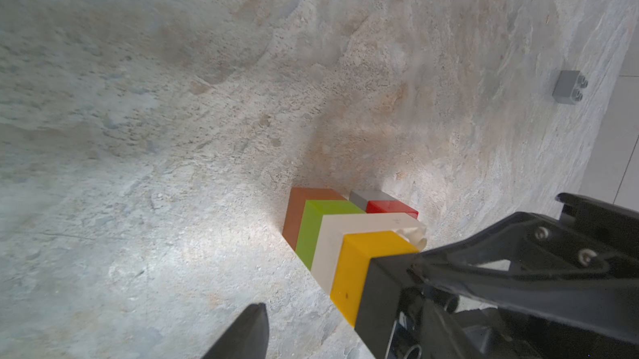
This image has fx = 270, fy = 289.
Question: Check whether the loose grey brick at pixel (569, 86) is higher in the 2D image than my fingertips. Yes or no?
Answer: Yes.

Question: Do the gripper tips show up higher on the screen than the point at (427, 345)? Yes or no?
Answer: Yes.

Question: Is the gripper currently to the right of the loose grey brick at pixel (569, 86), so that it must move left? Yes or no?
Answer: No.

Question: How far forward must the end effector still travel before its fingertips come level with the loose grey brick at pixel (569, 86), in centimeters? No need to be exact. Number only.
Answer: 26

